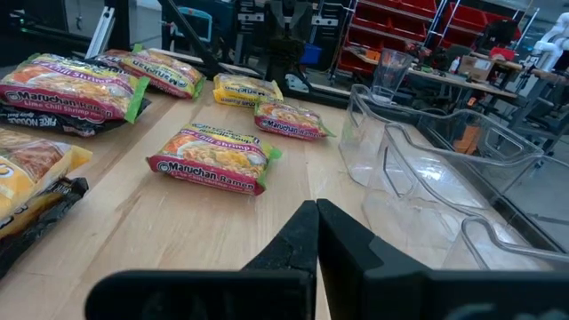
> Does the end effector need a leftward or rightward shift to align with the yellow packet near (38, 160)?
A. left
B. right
A
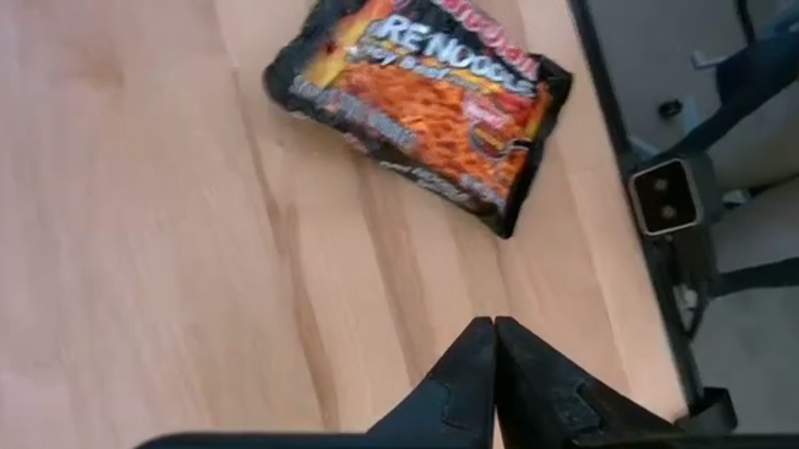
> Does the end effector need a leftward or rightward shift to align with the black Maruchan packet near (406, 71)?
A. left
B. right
A
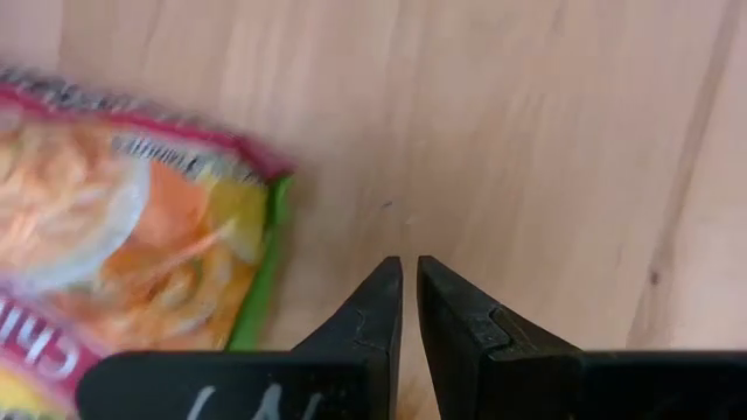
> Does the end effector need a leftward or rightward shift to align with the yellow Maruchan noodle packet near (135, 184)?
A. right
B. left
B
